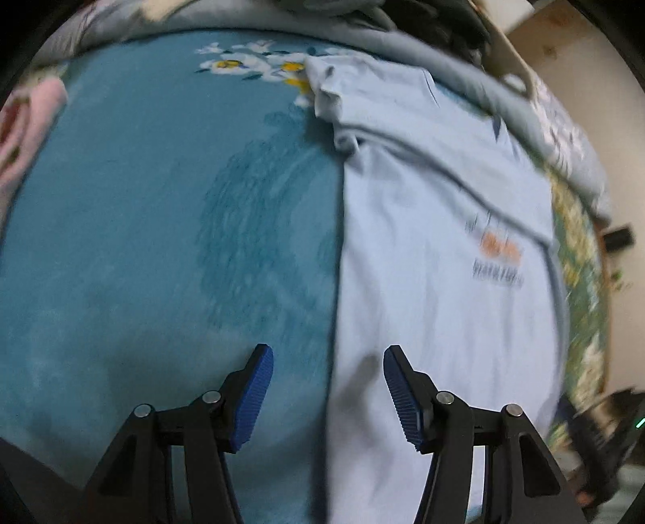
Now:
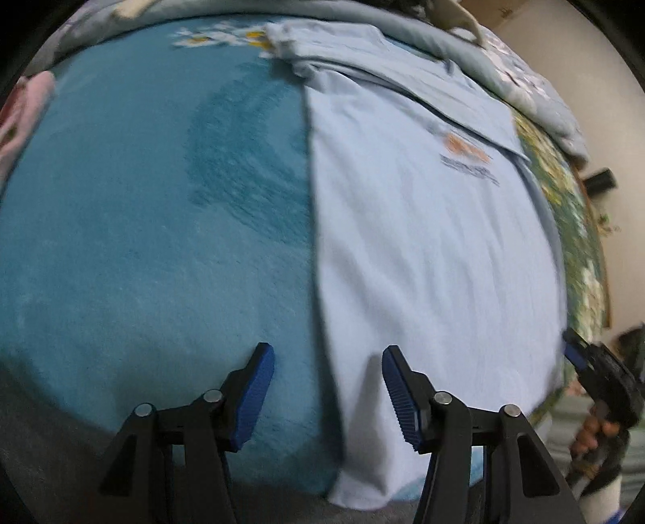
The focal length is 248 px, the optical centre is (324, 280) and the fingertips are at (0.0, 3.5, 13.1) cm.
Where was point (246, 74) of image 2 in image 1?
[276, 132]
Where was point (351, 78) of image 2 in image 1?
[395, 157]
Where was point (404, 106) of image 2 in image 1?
[445, 195]
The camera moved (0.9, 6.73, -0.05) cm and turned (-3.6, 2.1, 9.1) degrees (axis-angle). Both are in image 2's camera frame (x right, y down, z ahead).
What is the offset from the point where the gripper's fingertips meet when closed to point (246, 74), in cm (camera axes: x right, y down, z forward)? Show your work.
Same point in image 1: (276, 132)
Lens distortion: too large to triangulate
Depth ≈ 15.1 cm
Right of the camera ≈ -6.8 cm
Down from the camera ≈ -17.9 cm
From the fingertips = (right, down, depth) − fingertips = (-6.8, -17.9, 15.1) − (0.0, 3.5, 13.1) = (-6.8, -21.4, 2.0) cm
Between the fingers? no
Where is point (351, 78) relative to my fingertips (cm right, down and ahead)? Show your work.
Same point in image 1: (395, 157)
Lens distortion: too large to triangulate
Depth ≈ 18.0 cm
Right of the camera ≈ 2.6 cm
Down from the camera ≈ -19.7 cm
From the fingertips = (right, down, depth) − fingertips = (2.6, -19.7, 18.0) − (0.0, 3.5, 13.1) = (2.6, -23.2, 4.9) cm
Between the fingers? no
